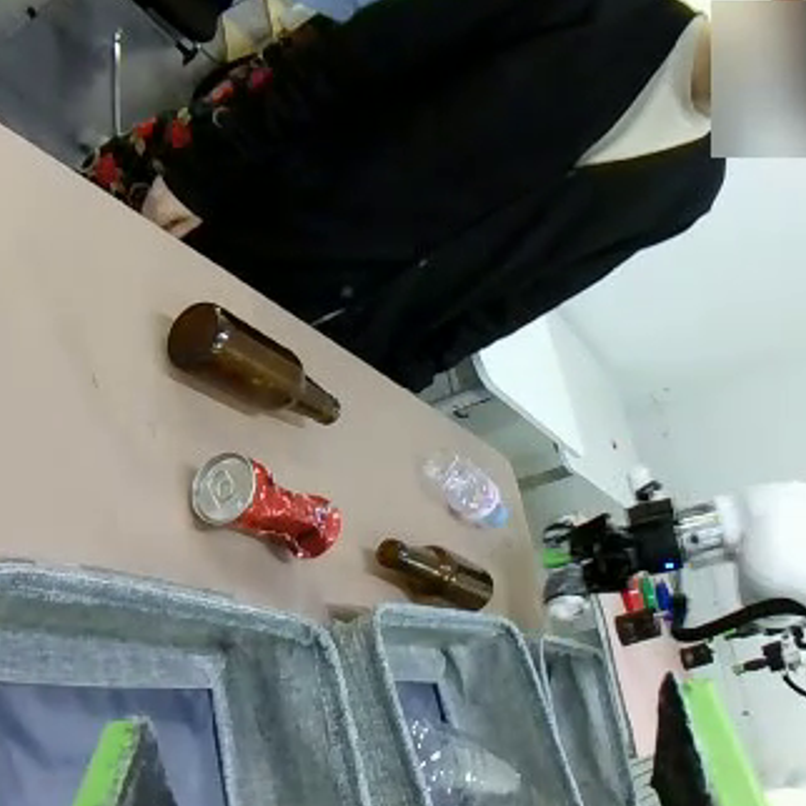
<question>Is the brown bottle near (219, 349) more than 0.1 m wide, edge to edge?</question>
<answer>No</answer>
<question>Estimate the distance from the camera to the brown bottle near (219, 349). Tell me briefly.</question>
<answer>Around 0.643 m.</answer>
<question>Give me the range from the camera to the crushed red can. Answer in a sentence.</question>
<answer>That's 0.609 m.</answer>
